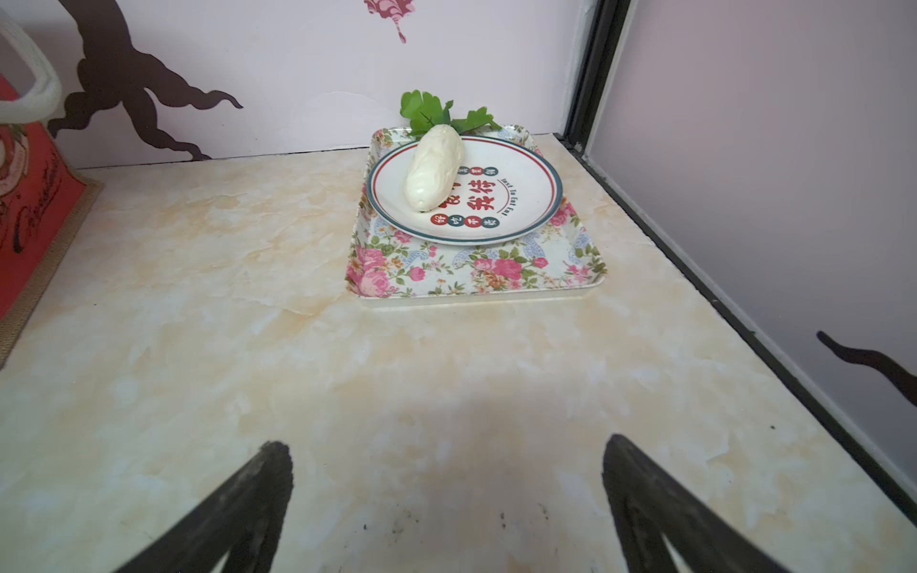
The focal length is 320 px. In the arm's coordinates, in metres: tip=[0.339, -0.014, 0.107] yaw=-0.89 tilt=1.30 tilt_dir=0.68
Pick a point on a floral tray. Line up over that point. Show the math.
Floral tray: at (476, 278)
Spot straight below the gripper: (449, 541)
Offset right in the picture: about 0.023 m
Offset up in the picture: about 0.172 m
Picture right, in the arm's axes = (cos(yaw), sin(yaw)) = (cos(-0.89), sin(-0.89)) = (0.629, -0.777)
Picture up, in the arm's axes = (-sin(yaw), cos(yaw)) = (0.777, 0.629)
Move = offset right * picture right + offset up * picture up = 0.023 * (0.629, -0.777) + 0.172 * (0.777, 0.629) = (0.148, 0.090) m
Target = tip + move = (0.339, -0.014) + (0.148, 0.090) = (0.487, 0.076) m
Length of the move = sqrt(0.148^2 + 0.090^2) = 0.173 m
Already lined up (within 0.02 m)? 0.173 >= 0.02, so no
